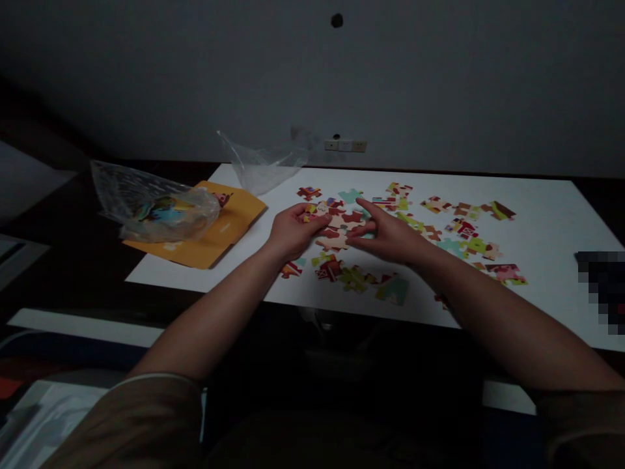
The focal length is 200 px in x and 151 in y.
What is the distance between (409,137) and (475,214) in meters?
1.026

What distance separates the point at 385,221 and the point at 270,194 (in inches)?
12.07

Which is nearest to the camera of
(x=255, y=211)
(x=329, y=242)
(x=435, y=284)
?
(x=435, y=284)

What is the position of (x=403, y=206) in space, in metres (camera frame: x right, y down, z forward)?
(0.202, -0.083, 0.437)

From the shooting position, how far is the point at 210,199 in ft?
0.885

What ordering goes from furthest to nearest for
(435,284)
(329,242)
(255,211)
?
(255,211) → (329,242) → (435,284)

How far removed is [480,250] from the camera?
361mm

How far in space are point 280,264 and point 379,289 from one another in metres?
0.177

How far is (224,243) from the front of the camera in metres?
0.390

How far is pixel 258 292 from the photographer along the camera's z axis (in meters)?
0.319

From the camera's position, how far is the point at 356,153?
125.4 centimetres

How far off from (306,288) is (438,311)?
21.7 centimetres

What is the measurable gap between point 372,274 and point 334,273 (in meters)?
0.067

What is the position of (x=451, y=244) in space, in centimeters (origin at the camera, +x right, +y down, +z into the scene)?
(26.6, 2.5, 37.4)

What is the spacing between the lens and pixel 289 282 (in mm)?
364

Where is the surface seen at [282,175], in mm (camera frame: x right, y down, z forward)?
(-77, -201, 515)

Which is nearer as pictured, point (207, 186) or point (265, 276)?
point (265, 276)

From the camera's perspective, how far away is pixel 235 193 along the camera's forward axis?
1.405 ft

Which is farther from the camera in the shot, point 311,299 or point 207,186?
point 207,186

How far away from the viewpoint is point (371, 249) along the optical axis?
347 millimetres

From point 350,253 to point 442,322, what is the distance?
0.199 meters

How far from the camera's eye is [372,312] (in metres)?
0.323
